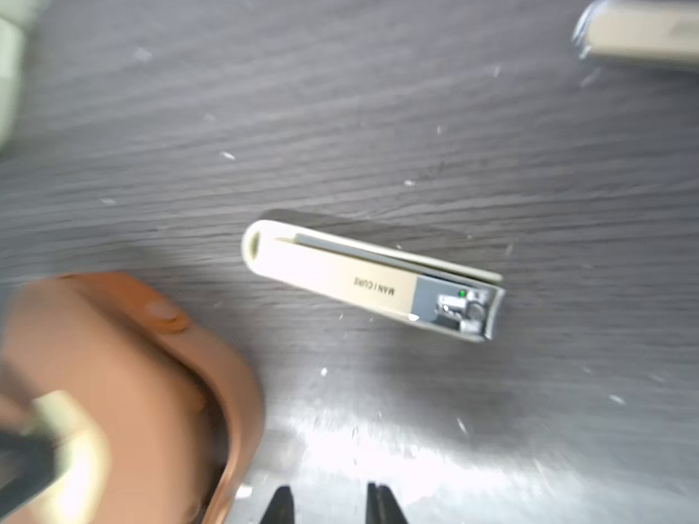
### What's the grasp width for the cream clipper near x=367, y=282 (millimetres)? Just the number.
21

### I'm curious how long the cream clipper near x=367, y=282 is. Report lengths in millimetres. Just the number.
93

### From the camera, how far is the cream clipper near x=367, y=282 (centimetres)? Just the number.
11.9

